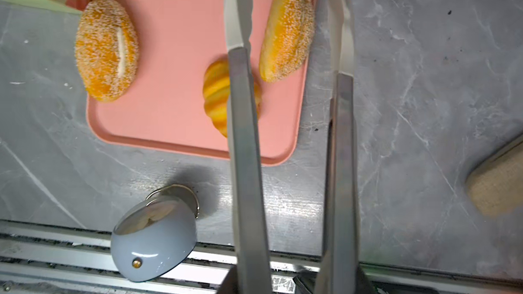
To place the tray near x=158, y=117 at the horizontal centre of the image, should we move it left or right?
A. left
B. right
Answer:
B.
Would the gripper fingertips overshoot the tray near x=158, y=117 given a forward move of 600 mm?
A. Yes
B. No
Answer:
A.
